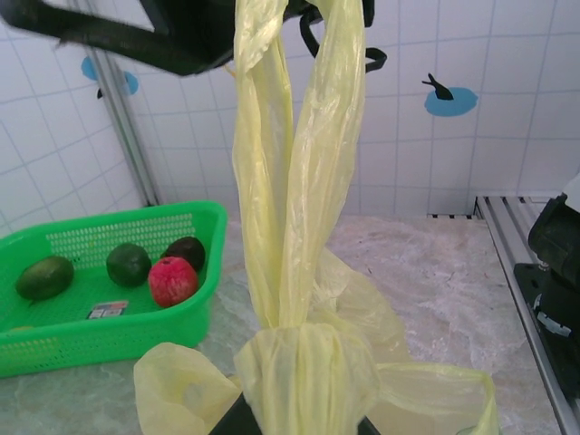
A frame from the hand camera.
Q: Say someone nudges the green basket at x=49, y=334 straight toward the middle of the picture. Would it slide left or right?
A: right
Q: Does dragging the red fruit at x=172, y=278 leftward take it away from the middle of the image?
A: yes
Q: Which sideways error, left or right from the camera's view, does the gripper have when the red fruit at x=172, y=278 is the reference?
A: right
